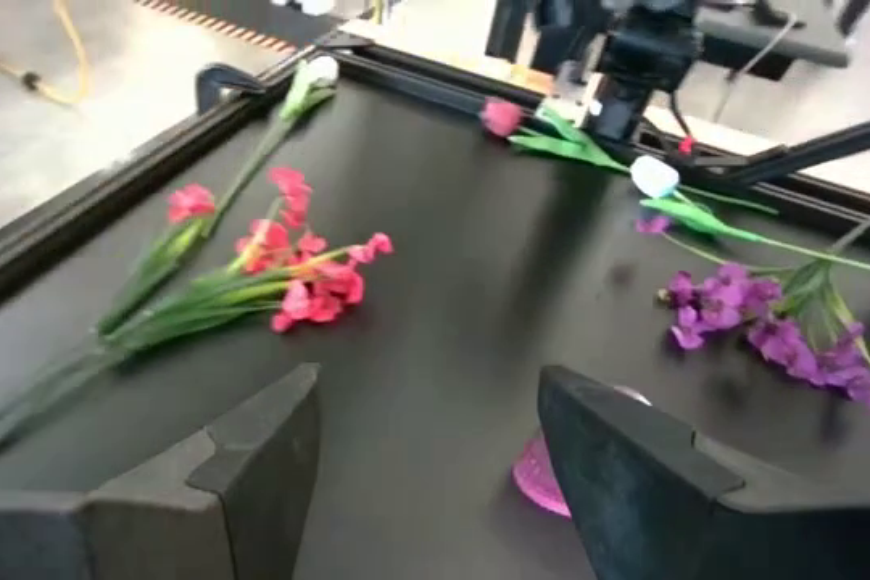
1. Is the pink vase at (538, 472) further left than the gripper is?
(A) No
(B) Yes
(A)
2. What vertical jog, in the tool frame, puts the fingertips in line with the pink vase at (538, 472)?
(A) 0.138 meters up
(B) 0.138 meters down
(B)
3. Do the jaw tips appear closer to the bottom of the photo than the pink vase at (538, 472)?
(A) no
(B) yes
(A)
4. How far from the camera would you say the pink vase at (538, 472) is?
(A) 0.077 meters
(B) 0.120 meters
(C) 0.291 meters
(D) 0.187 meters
(C)
